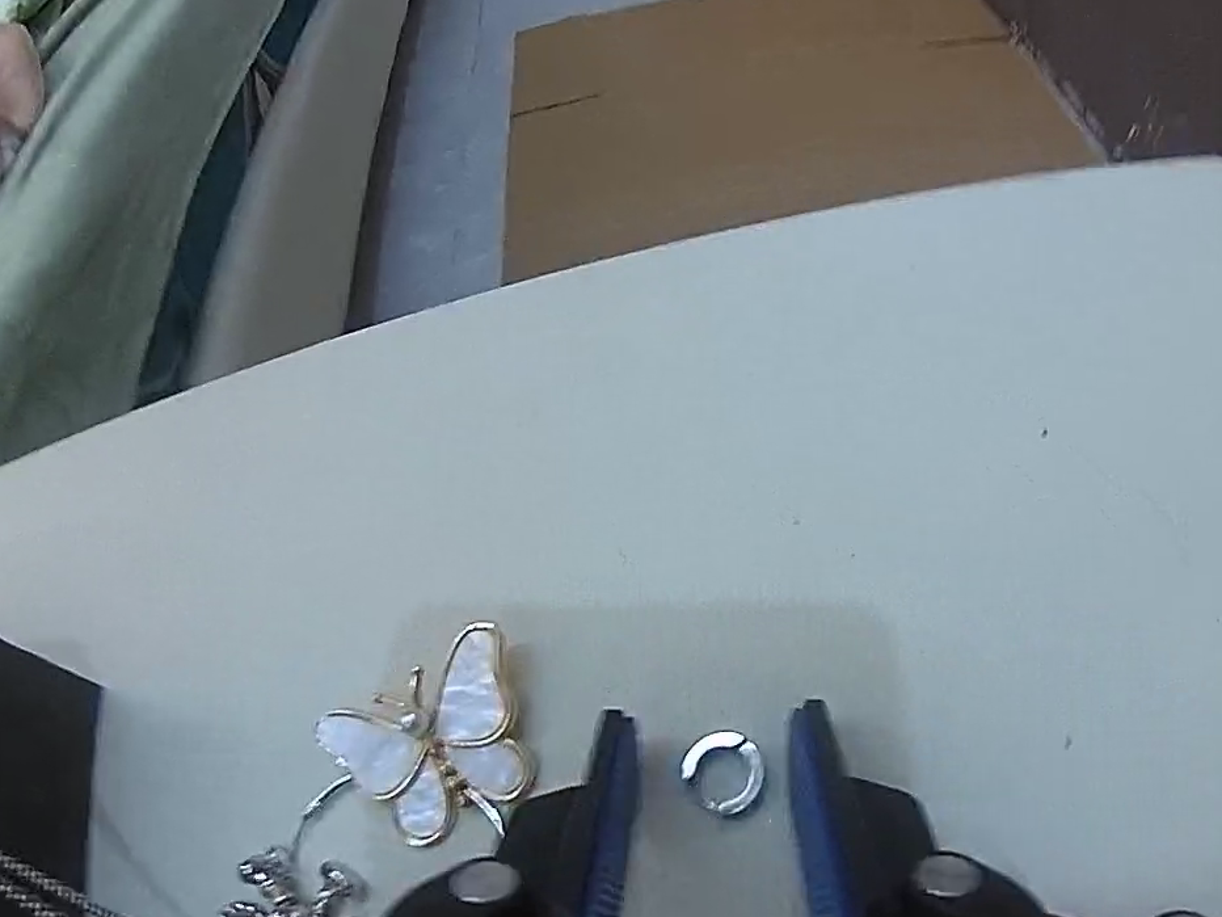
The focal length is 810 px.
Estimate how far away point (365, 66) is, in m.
0.783
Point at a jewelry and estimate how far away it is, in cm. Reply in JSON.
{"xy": [741, 744], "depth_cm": 12.9}
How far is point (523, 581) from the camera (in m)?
0.149
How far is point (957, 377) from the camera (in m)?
0.155
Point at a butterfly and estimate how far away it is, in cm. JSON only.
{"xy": [449, 756], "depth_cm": 13.5}
